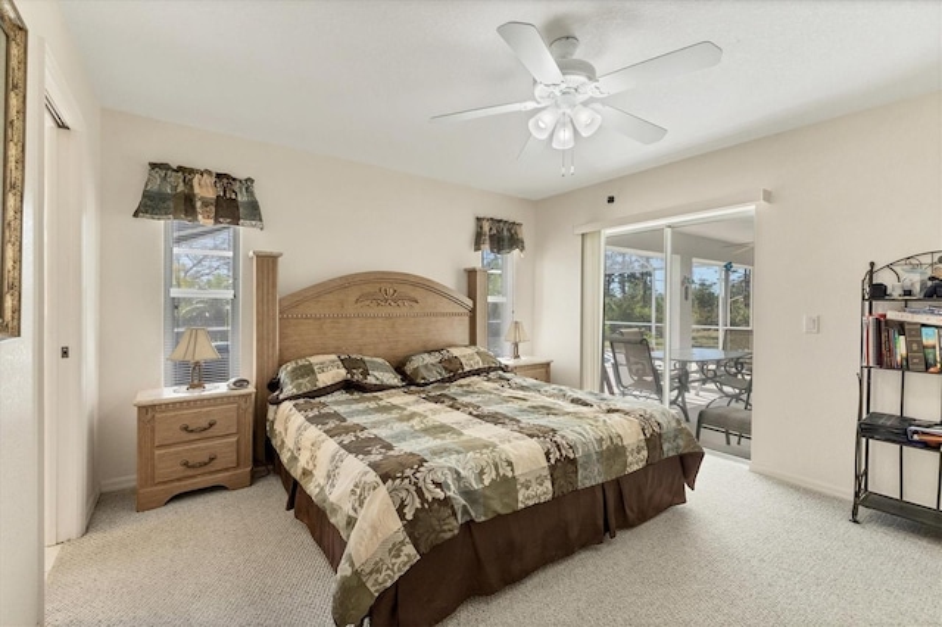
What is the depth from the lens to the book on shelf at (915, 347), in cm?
251.4
